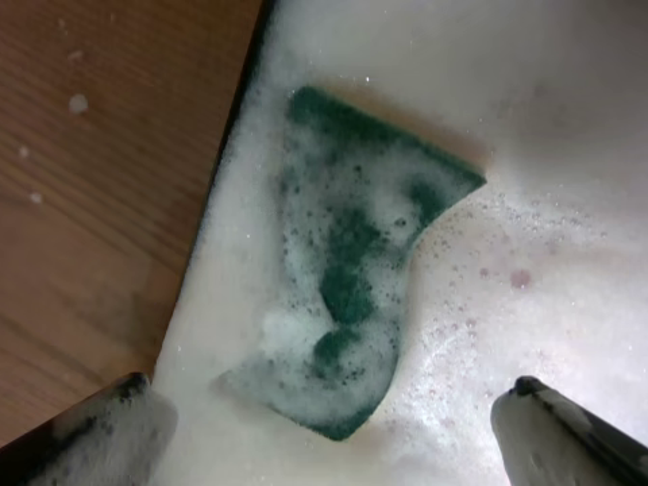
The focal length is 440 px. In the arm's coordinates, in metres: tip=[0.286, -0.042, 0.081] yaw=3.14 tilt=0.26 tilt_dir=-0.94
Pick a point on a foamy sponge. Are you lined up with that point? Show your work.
Foamy sponge: at (370, 182)
Going straight down, the gripper lands at: (359, 284)
Gap right in the image ~ 0.003 m
Gap up in the image ~ 0.039 m
Image right, in the arm's axes = (cos(yaw), sin(yaw)) = (cos(3.14), sin(3.14)) = (-1.000, 0.002)
Image up, in the arm's axes = (-sin(yaw), cos(yaw)) = (-0.002, -1.000)
Move = gap right * image right + gap up * image up = 0.003 * (-1.000, 0.002) + 0.039 * (-0.002, -1.000) = (-0.003, -0.039) m
New position = tip + move = (0.286, -0.042) + (-0.003, -0.039) = (0.283, -0.081) m
Length of the move = sqrt((-0.003)**2 + (-0.039)**2) = 0.039 m
Lined up (within 0.02 m)? 0.039 >= 0.02, so no
